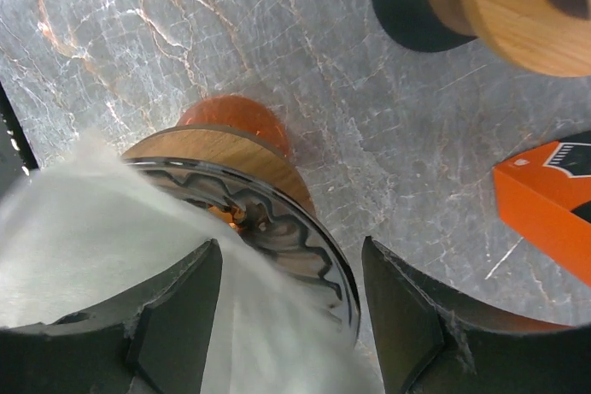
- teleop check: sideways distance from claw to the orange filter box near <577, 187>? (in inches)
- 7in right
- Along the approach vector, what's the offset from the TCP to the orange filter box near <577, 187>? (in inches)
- 3in
